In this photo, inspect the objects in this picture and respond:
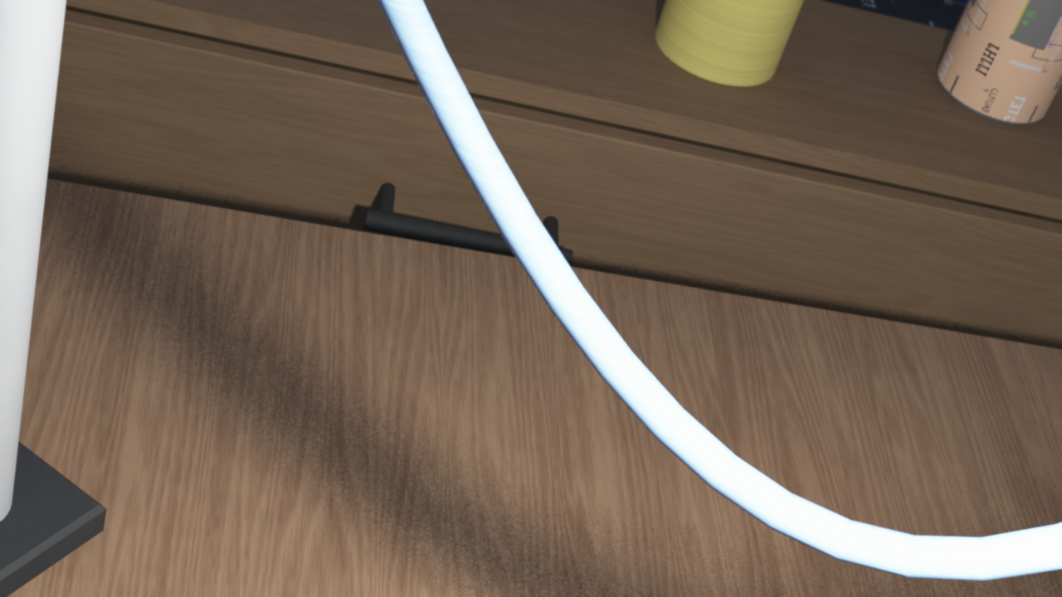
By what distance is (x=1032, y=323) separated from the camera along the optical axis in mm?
991

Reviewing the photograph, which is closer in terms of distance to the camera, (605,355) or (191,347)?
(605,355)

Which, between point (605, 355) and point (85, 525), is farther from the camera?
point (85, 525)

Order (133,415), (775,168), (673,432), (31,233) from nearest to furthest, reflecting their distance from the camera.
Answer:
(673,432) < (31,233) < (133,415) < (775,168)

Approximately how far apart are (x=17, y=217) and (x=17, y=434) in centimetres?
9.5

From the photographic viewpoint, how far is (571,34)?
953 millimetres

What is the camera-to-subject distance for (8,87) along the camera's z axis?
0.476 metres

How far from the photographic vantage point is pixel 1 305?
0.525 m

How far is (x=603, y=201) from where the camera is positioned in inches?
36.87

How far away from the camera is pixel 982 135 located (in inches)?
38.75

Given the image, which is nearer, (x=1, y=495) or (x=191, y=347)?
(x=1, y=495)

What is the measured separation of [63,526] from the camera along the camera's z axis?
595 mm

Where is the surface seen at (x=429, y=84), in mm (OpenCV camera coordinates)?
(-23, -48, 399)

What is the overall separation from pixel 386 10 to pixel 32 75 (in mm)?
130

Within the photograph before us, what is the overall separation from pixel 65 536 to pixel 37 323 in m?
0.122

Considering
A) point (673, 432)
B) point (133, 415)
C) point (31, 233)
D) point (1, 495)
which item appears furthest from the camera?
point (133, 415)

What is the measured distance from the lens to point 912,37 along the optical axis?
1.055 m

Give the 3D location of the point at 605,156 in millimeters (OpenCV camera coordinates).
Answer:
(38, -74, 918)

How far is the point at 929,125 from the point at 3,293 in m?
0.597

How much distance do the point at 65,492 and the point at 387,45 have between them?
0.360 metres

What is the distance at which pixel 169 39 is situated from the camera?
34.56 inches

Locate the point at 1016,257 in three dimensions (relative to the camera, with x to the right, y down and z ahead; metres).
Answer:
(0.263, -0.022, 0.962)

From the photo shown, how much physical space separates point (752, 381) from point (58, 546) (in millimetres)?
316
